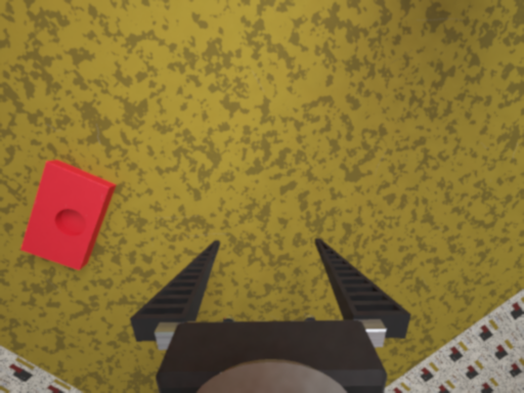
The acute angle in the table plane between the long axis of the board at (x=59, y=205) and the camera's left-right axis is 63 deg.
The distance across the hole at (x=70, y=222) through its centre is 24mm.
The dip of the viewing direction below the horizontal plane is 75 deg.
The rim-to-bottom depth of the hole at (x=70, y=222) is 7mm.
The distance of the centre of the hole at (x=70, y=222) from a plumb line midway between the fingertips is 163mm.
